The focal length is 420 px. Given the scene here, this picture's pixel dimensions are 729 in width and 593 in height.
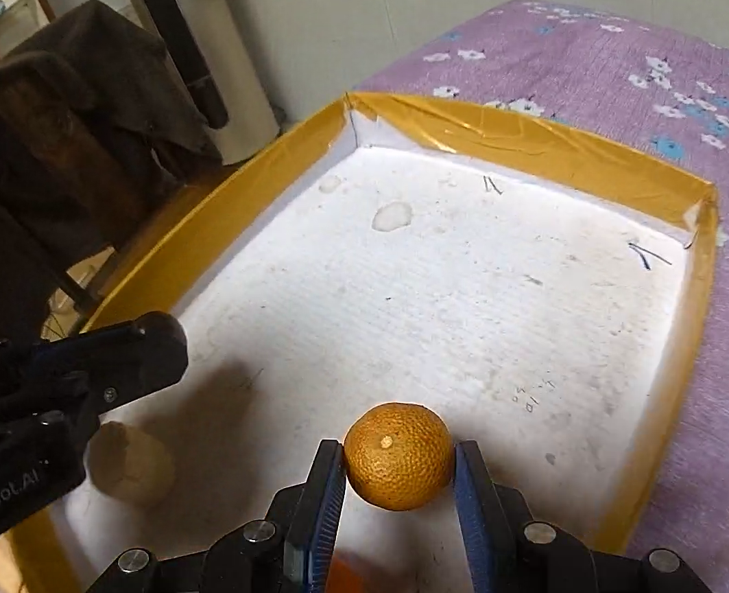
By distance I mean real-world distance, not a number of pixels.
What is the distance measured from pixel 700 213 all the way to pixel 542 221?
8.2 cm

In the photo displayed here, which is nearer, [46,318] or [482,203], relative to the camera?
[482,203]

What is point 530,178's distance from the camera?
0.700 feet

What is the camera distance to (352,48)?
144.0 centimetres

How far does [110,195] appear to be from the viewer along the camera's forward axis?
2.443ft

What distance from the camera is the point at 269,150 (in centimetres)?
23.0

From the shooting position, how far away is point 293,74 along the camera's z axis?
1721 millimetres

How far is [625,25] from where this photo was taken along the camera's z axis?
1.153 feet

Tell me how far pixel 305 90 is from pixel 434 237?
1843mm

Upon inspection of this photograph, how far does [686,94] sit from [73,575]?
533mm

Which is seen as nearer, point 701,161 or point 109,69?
point 701,161

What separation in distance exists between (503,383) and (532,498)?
46 mm

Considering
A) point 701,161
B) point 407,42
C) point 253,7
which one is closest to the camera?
point 701,161

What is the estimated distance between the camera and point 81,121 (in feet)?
2.150

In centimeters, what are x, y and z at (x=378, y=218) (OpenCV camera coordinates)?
(0.7, -4.2, 22.6)

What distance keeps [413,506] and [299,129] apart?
214mm

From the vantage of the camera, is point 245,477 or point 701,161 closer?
point 245,477

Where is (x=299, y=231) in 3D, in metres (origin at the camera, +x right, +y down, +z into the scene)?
(-0.037, -0.037, 0.236)

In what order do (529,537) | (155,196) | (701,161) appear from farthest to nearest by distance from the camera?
1. (155,196)
2. (701,161)
3. (529,537)

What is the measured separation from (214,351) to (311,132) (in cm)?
14.2

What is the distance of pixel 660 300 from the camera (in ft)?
0.503

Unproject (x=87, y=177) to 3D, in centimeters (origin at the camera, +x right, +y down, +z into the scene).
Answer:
(-55.2, -25.1, 68.7)

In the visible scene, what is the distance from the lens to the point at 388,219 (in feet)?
0.734
